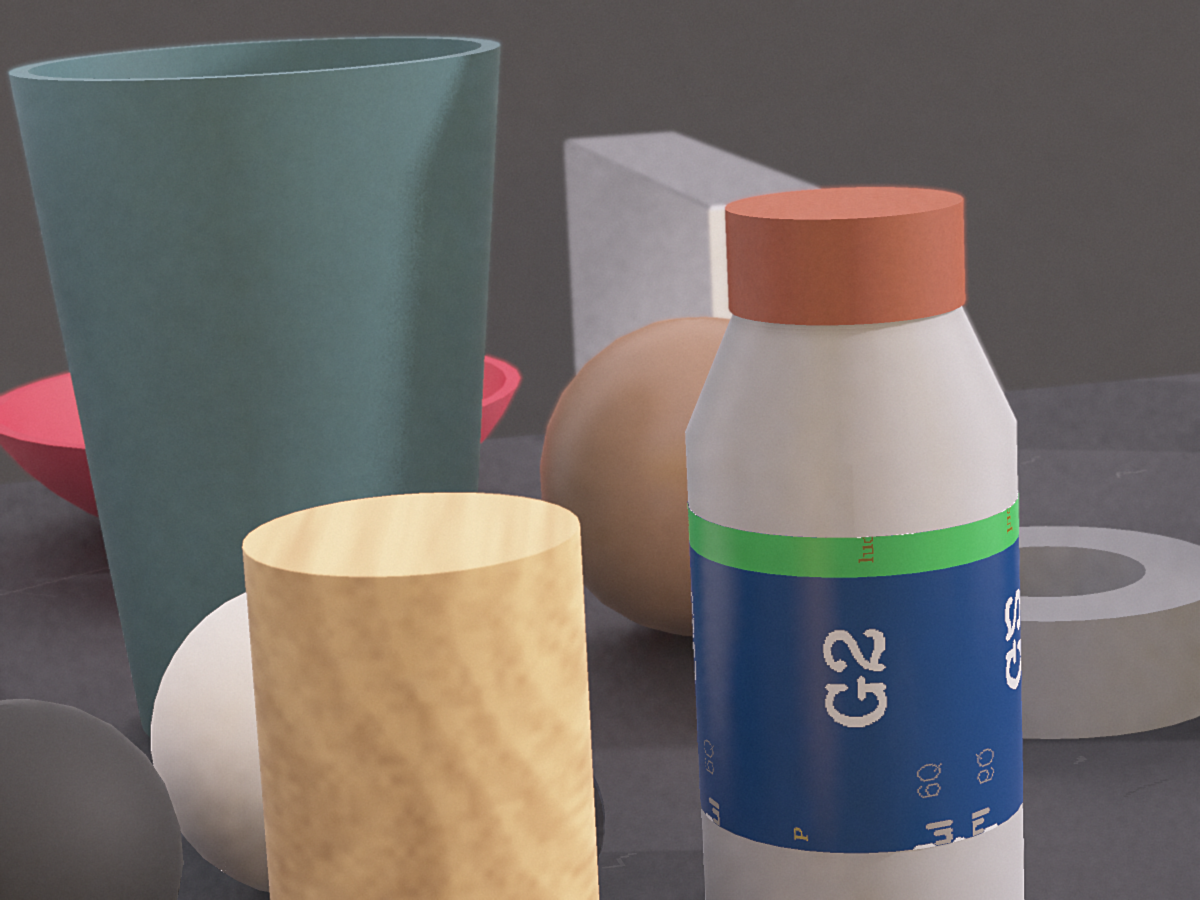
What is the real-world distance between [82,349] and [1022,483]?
0.785 ft

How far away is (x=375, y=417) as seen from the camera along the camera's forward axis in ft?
1.398

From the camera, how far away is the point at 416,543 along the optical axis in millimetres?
265

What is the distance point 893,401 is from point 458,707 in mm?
97

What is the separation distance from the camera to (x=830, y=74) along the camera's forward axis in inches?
158.44

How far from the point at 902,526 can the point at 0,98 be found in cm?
368.9

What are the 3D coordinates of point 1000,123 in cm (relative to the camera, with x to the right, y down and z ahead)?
(58.9, -48.0, 407.1)

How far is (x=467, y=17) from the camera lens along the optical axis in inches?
155.19

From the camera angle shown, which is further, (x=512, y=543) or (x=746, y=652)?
(x=746, y=652)

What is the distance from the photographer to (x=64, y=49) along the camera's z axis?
12.733ft

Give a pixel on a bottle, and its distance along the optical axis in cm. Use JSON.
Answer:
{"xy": [855, 563], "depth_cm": 33.7}

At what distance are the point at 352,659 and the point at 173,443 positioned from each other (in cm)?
17.5

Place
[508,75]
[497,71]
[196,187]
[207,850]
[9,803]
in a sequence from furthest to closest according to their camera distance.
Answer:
[508,75]
[497,71]
[196,187]
[207,850]
[9,803]

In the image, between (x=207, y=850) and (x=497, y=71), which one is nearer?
(x=207, y=850)

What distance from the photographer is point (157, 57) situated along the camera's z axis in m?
0.471

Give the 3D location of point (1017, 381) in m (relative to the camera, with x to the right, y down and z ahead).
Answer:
(0.627, -0.103, 4.157)

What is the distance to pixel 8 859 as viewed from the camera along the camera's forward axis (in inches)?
12.70

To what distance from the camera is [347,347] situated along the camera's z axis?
0.420 meters
